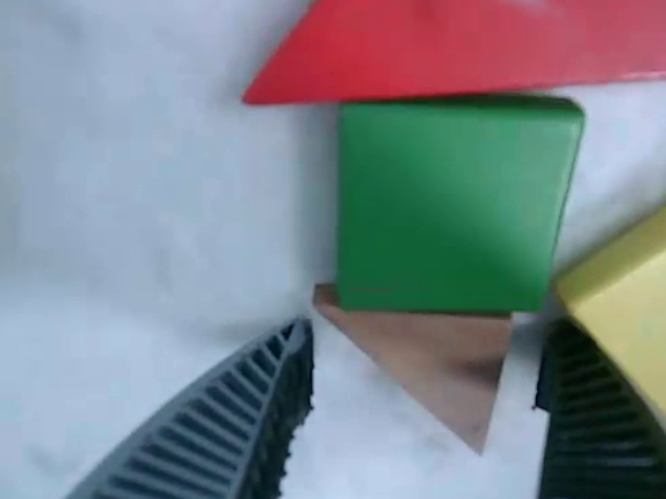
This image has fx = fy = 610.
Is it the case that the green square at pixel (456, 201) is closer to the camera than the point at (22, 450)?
Yes
